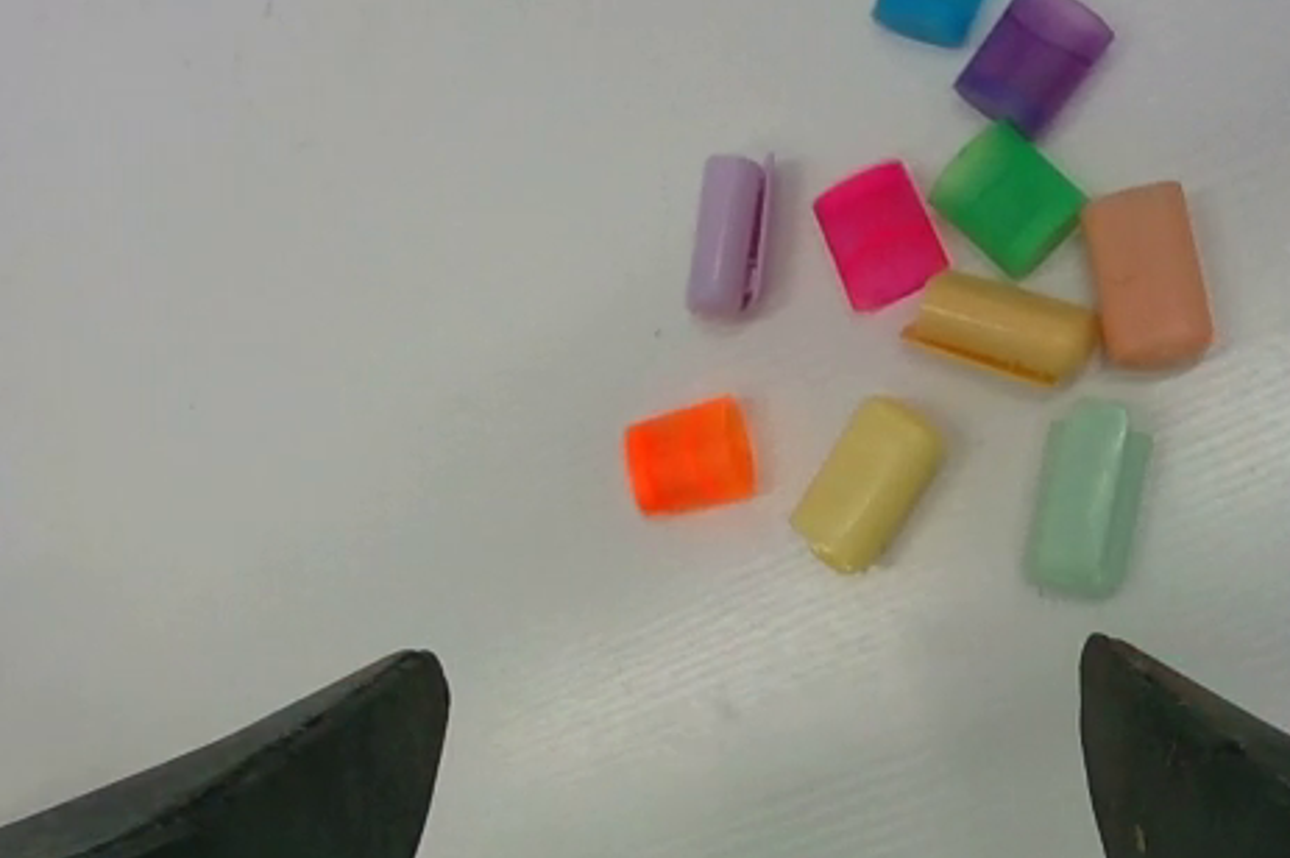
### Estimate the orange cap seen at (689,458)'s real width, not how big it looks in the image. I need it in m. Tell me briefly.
Around 0.033 metres across.

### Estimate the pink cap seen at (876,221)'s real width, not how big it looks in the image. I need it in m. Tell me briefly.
Around 0.025 metres across.

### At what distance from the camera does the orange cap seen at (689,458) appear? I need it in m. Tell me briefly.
Estimated at 0.285 metres.

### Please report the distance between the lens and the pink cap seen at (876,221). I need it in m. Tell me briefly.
Estimated at 0.273 metres.

